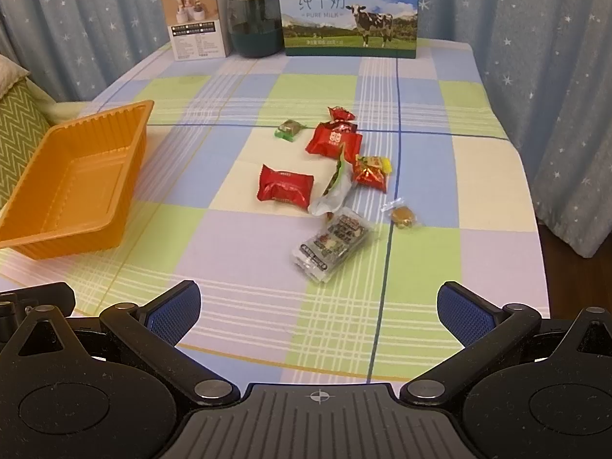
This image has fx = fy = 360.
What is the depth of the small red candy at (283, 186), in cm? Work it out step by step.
Real span ~ 6.0 cm
Opposite edges: (259, 182), (310, 192)
Span in the image = sqrt((310 - 259)**2 + (192 - 182)**2) = 52 px
Depth = focal length * real span / span in the image = 360 * 6.0 / 52 = 41.5 cm
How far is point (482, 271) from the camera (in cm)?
34.1
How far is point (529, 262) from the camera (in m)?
0.340
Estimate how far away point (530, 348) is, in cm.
7.5
